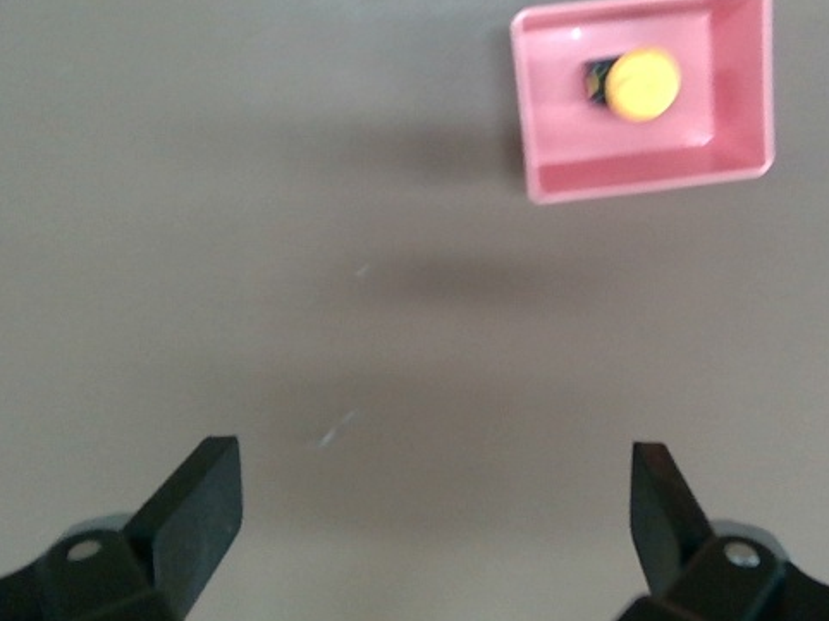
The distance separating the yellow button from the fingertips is 0.261 metres.
